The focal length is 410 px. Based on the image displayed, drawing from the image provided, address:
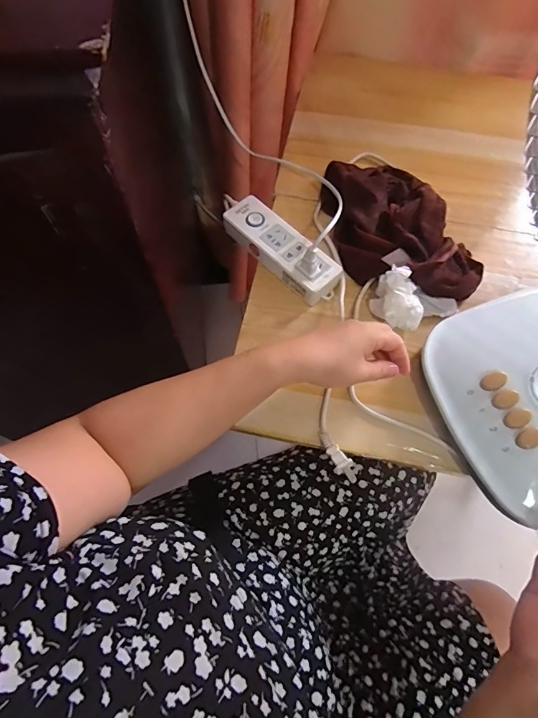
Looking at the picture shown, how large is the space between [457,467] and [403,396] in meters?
0.092

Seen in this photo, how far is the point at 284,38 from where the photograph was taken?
57.2 centimetres

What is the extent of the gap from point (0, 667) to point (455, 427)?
0.395 metres

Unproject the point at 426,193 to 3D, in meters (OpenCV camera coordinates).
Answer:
(0.199, -0.209, 0.513)

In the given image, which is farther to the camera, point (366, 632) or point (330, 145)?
point (330, 145)

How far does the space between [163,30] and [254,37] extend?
0.244 metres

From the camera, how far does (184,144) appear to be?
0.877 m

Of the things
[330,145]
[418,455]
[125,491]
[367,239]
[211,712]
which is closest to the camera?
[211,712]

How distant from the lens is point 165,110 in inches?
31.48

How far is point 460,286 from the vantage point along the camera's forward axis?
1.639 ft

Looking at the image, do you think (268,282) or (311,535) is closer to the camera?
(311,535)

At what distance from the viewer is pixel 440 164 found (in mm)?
635

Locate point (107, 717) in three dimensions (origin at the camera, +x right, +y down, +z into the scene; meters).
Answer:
(-0.076, 0.168, 0.191)

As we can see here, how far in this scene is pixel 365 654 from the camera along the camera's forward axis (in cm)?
45.9

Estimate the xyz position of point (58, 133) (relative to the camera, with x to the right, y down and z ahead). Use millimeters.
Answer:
(-140, -151, 271)

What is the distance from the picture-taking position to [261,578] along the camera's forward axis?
15.87 inches

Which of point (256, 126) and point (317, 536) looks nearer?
point (317, 536)

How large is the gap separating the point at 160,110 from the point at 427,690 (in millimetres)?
986

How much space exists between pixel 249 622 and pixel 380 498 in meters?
0.257

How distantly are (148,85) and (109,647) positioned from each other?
2.813ft

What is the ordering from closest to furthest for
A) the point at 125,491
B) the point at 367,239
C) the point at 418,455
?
the point at 125,491
the point at 418,455
the point at 367,239

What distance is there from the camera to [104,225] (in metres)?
0.364

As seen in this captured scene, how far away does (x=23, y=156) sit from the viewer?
28.7 centimetres
